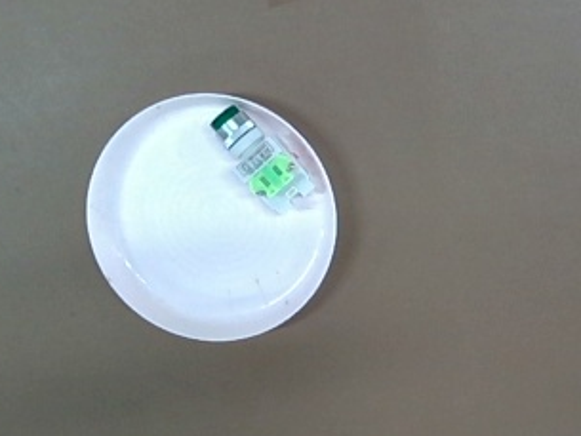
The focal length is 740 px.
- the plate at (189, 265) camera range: 58 centimetres
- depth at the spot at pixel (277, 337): 58 centimetres
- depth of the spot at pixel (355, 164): 54 centimetres
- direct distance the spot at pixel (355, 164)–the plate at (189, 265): 15 centimetres
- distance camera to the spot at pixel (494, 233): 53 centimetres
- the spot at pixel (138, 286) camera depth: 59 centimetres
